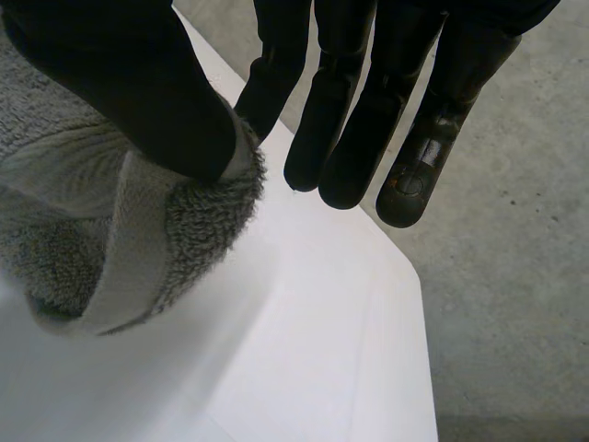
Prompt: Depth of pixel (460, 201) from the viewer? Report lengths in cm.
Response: 65.9

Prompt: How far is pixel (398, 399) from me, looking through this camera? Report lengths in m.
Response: 0.366

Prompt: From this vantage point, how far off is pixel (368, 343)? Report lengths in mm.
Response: 386

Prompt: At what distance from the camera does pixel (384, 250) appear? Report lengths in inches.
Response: 24.9

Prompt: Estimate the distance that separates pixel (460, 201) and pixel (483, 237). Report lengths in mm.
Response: 82

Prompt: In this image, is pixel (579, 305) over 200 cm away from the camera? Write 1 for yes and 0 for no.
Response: 0

